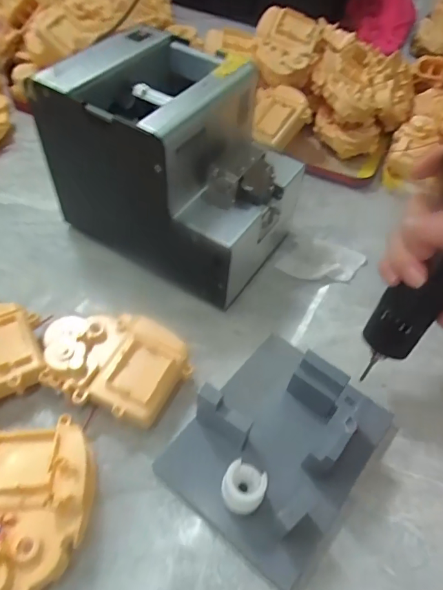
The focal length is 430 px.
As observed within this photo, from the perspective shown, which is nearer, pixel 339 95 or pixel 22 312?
pixel 22 312

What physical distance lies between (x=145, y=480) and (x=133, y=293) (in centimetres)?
16.0

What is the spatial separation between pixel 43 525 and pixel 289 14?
56.0 centimetres

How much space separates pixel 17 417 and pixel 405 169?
0.450m

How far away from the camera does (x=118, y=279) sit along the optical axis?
0.391 meters

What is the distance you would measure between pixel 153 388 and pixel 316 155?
0.356 meters

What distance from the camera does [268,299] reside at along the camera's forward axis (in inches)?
14.97

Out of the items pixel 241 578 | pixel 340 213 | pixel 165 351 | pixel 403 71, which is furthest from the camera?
pixel 403 71

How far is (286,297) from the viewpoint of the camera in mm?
383

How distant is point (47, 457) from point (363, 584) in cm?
20.3

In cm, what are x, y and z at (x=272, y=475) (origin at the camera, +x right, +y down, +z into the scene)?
(3.3, 11.8, 28.2)

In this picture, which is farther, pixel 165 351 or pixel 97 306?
pixel 97 306

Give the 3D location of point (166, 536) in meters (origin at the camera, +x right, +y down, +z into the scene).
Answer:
(-0.034, 0.149, 0.266)

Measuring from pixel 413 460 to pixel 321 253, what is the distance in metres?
0.195

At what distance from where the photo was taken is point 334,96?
0.460m

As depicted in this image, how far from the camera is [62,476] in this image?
0.252 meters

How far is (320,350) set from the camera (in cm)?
35.6

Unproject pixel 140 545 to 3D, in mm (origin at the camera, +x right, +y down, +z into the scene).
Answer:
(-49, 153, 263)

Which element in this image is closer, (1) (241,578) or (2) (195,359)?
(1) (241,578)

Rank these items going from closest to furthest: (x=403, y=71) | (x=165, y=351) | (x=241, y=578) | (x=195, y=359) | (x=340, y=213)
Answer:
1. (x=241, y=578)
2. (x=165, y=351)
3. (x=195, y=359)
4. (x=340, y=213)
5. (x=403, y=71)

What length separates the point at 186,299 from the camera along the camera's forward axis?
37.9 centimetres

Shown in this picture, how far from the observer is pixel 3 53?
58.9 centimetres

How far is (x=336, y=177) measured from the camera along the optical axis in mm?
481
